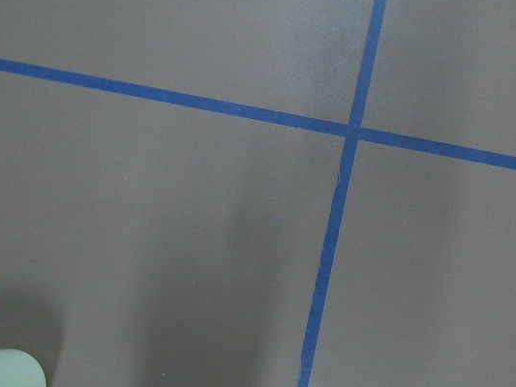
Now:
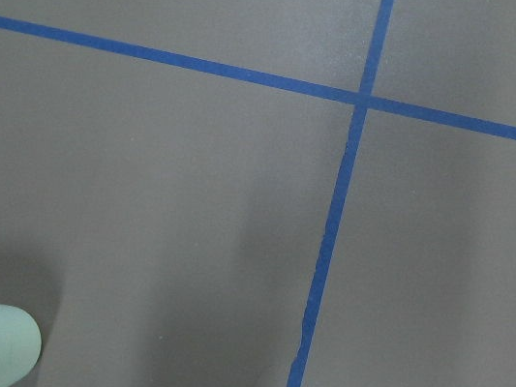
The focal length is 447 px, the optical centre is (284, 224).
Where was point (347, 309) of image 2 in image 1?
[344, 339]
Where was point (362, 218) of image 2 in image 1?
[356, 249]
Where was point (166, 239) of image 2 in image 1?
[164, 277]
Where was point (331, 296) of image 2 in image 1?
[328, 328]
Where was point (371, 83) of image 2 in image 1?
[360, 115]
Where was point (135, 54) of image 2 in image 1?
[124, 92]
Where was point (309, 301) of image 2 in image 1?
[307, 333]
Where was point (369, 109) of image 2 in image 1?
[359, 141]
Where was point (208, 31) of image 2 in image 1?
[197, 66]
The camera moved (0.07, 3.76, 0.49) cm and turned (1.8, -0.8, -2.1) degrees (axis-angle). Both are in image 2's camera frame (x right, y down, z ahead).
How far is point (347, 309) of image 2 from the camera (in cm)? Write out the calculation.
Match in image 1: (344, 339)
Lens distortion: small
Corrected for the turn = (344, 339) rotated by (-1.8, 0.8, 2.1) degrees = (346, 357)
Parallax in y = 357 - 309 = 48 px
Pixels from centre = 357 - 224 = 133 px
Depth = (focal length * move down - pixels from centre * move ahead) / parallax = (447 * 3.76 - 133 * 0.49) / 48 = (1680.72 - 65.17) / 48 = 1615.55 / 48 = 33.7 cm
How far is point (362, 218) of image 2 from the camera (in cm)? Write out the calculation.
Match in image 1: (356, 249)
Lens distortion: small
Corrected for the turn = (356, 249) rotated by (-1.8, 0.8, 2.1) degrees = (361, 266)
Parallax in y = 266 - 218 = 48 px
Pixels from centre = 266 - 224 = 42 px
Depth = (focal length * move down - pixels from centre * move ahead) / parallax = (447 * 3.76 - 42 * 0.49) / 48 = (1680.72 - 20.58) / 48 = 1660.14 / 48 = 34.6 cm
